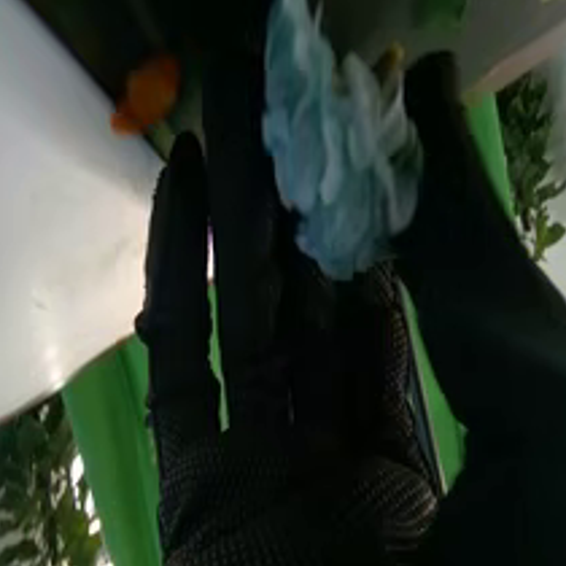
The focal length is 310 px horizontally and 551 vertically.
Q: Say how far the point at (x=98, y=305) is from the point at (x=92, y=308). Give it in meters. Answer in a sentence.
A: Measured point to point, the point at (x=98, y=305) and the point at (x=92, y=308) are 0.004 m apart.
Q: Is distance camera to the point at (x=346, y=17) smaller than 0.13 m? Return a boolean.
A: true
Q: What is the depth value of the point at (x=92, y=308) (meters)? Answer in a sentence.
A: The point at (x=92, y=308) lies at roughly 0.221 m from the camera.
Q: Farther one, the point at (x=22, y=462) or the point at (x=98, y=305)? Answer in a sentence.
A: Of the point at (x=22, y=462) and the point at (x=98, y=305), the more distant from the viewpoint is the point at (x=22, y=462).
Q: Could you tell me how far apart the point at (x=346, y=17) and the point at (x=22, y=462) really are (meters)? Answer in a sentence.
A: The segment joining the point at (x=346, y=17) and the point at (x=22, y=462) has a length of 3.059 m.
